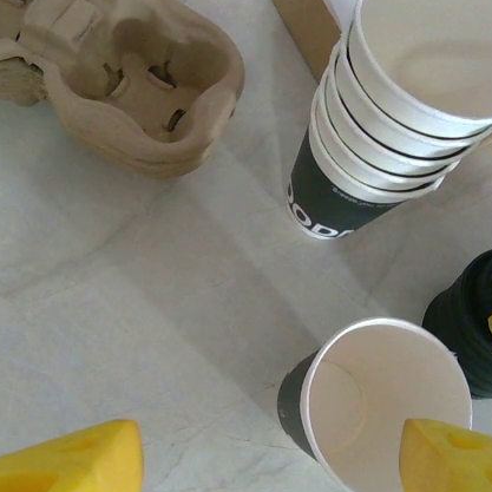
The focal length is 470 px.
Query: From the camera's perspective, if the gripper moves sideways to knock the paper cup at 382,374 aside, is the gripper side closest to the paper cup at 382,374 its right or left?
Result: right
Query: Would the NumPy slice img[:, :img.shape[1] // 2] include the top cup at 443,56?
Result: no
